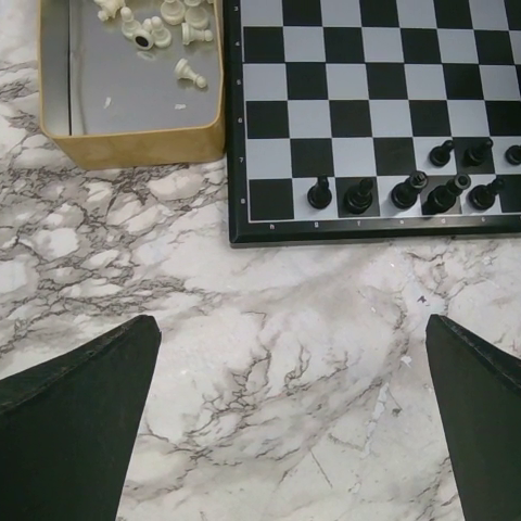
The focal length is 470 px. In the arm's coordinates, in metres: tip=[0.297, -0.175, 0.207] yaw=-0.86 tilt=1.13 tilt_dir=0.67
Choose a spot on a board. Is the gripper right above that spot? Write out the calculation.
Board: at (368, 78)
Where the gripper would land: (277, 361)
Gap right in the picture: about 0.068 m
Gap up in the picture: about 0.215 m
Picture right, in the arm's axes = (cos(yaw), sin(yaw)) = (cos(-0.86), sin(-0.86)) = (0.652, -0.758)
Picture up, in the arm's axes = (-sin(yaw), cos(yaw)) = (0.758, 0.652)
Move = gap right * picture right + gap up * picture up = 0.068 * (0.652, -0.758) + 0.215 * (0.758, 0.652) = (0.207, 0.089) m
New position = tip + move = (0.297, -0.175) + (0.207, 0.089) = (0.504, -0.086) m
Distance to move = sqrt(0.207^2 + 0.089^2) = 0.225 m
Lined up (within 0.02 m)? 0.225 >= 0.02, so no
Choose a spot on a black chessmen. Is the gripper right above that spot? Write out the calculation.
Black chessmen: at (483, 194)
Where the gripper would land: (277, 361)
Gap right in the picture: about 0.151 m
Gap up in the picture: about 0.120 m
Picture right, in the arm's axes = (cos(yaw), sin(yaw)) = (cos(-0.86), sin(-0.86)) = (0.652, -0.758)
Picture up, in the arm's axes = (-sin(yaw), cos(yaw)) = (0.758, 0.652)
Move = gap right * picture right + gap up * picture up = 0.151 * (0.652, -0.758) + 0.120 * (0.758, 0.652) = (0.189, -0.036) m
New position = tip + move = (0.297, -0.175) + (0.189, -0.036) = (0.486, -0.211) m
Distance to move = sqrt(0.189^2 + (-0.036)^2) = 0.192 m
Lined up (within 0.02 m)? 0.192 >= 0.02, so no
